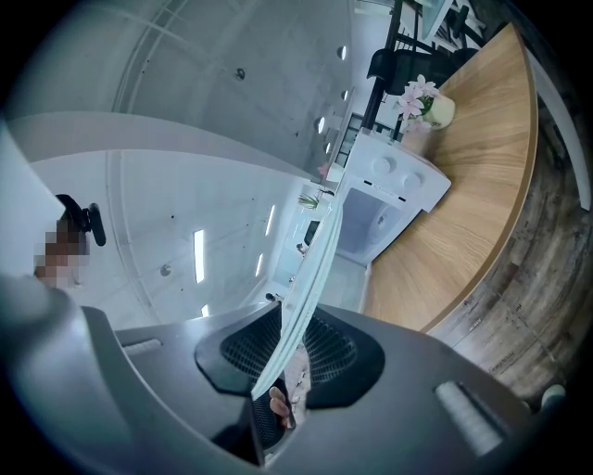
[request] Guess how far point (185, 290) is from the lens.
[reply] 288.5 cm.
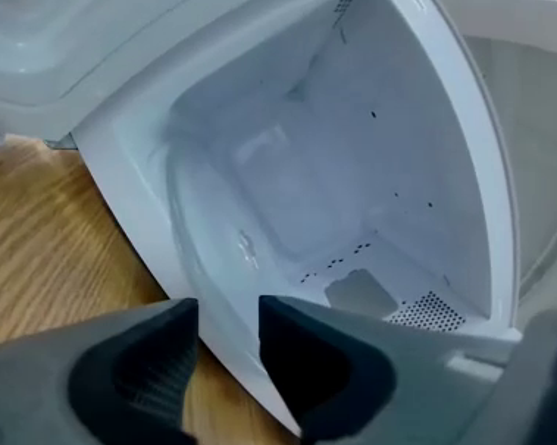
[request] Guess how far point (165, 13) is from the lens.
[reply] 5.5 cm.
